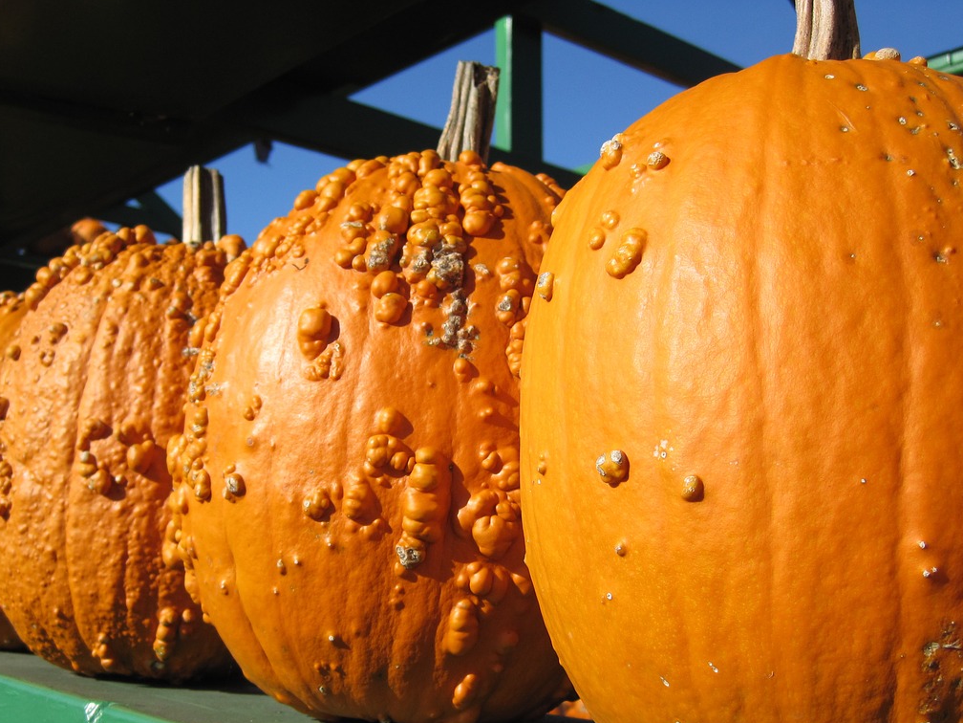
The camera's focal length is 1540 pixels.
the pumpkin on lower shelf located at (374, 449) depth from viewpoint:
73.1 centimetres
